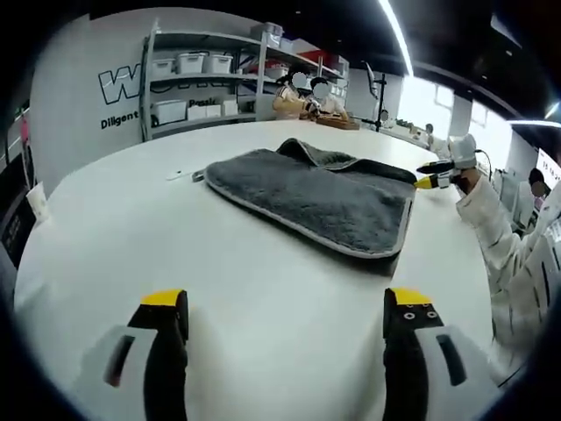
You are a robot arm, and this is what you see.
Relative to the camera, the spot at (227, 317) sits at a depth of 0.121 m.
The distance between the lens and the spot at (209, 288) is 0.141 m.
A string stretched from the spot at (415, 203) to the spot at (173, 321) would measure 0.411 m.
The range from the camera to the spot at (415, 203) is 0.312 m.
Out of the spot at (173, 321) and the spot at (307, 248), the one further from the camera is the spot at (307, 248).
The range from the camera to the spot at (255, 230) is 0.213 m.
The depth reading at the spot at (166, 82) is 1.423 m.
